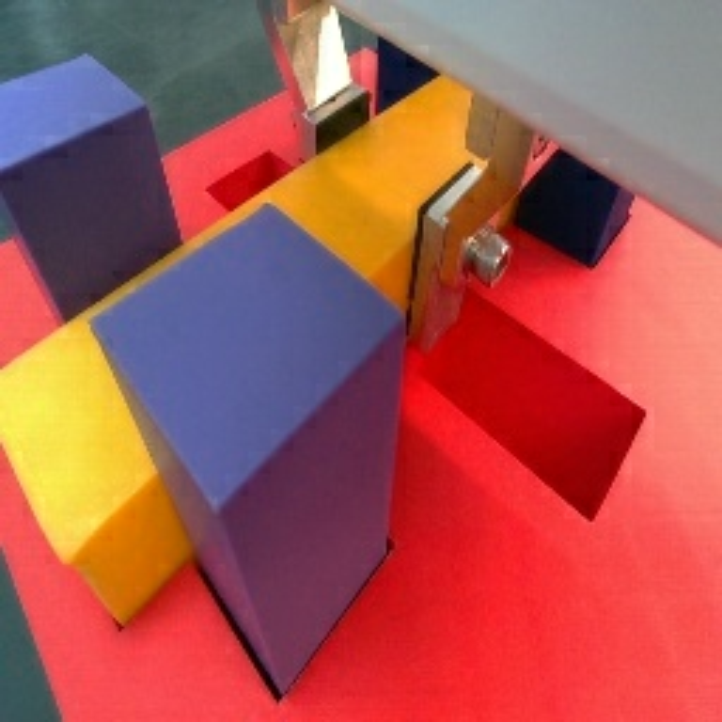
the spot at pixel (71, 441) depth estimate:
8 centimetres
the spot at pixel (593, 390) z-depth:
13 centimetres
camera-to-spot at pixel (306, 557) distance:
6 centimetres
